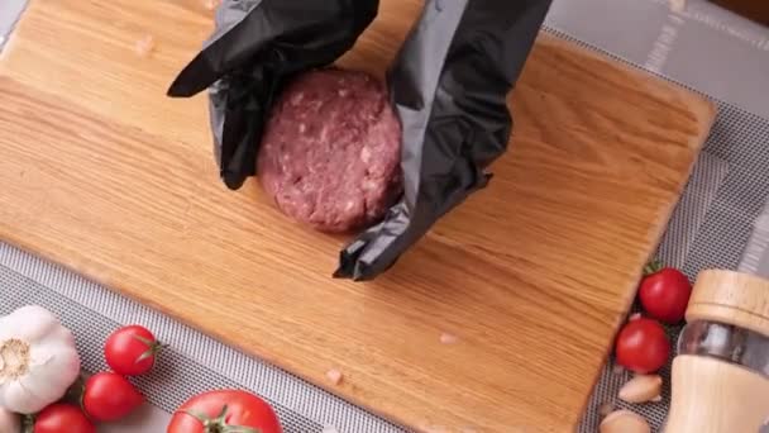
**will need to grip the cherry tomato at (x=110, y=396), how wide is it
[mm]**
It measures about 28 mm.

**Looking at this photo, what's the depth of the raw ground meat patty at (x=332, y=151) (mm)?**
952 mm.

**How wide does the hand have to open to take the raw ground meat patty at (x=332, y=151) (mm)?**
I'd estimate 91 mm.

**Estimate the distance that separates the cherry tomato at (x=110, y=396) and the raw ground meat patty at (x=332, y=151). [mm]**
Roughly 187 mm.

**The cherry tomato at (x=110, y=396) is how far from the camera (mm)?**
Its depth is about 965 mm.

